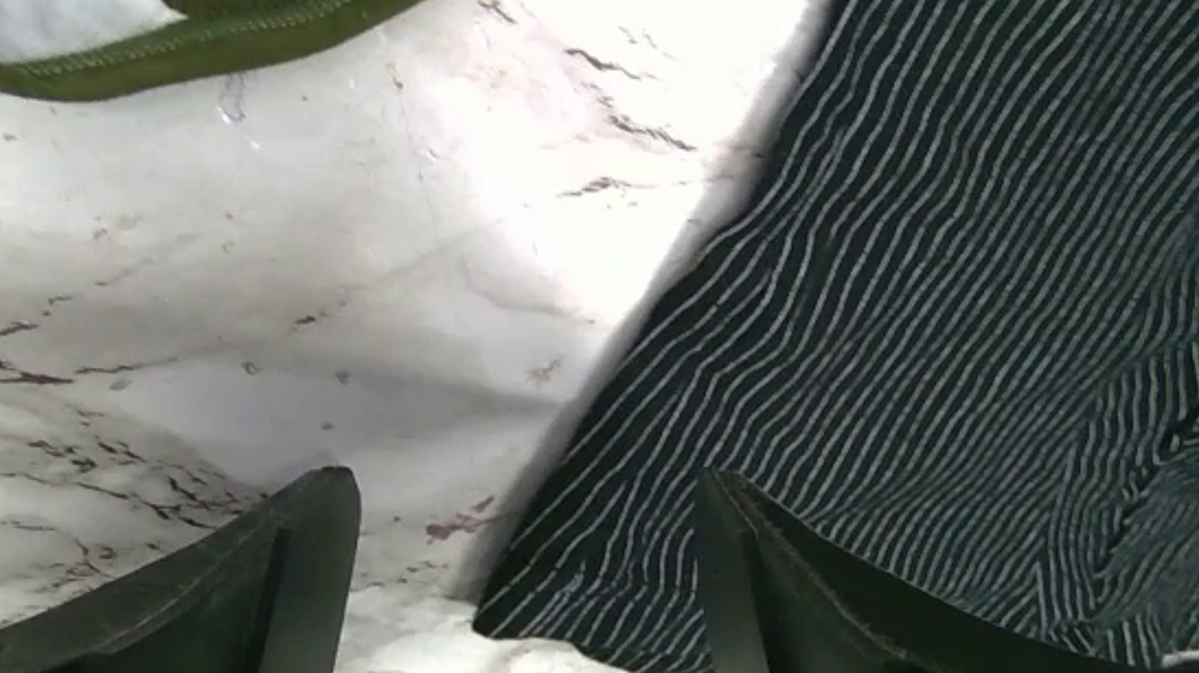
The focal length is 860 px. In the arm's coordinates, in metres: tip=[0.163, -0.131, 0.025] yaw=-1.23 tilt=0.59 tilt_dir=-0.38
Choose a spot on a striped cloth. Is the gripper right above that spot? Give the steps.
Striped cloth: at (965, 334)
Going straight down, the gripper lands at: (492, 446)
Gap right in the image ≈ 0.112 m
Gap up in the image ≈ 0.006 m
Image right, in the arm's axes = (cos(yaw), sin(yaw)) = (cos(-1.23), sin(-1.23)) = (0.334, -0.942)
Image up, in the arm's axes = (-sin(yaw), cos(yaw)) = (0.942, 0.334)
Move = gap right × image right + gap up × image up = 0.112 × (0.334, -0.942) + 0.006 × (0.942, 0.334) = (0.043, -0.103) m
Target = tip + move = (0.163, -0.131) + (0.043, -0.103) = (0.206, -0.234) m
Length of the move = √(0.043² + (-0.103)²) = 0.112 m
Lined up (within 0.02 m)? 0.112 ≥ 0.02, so no
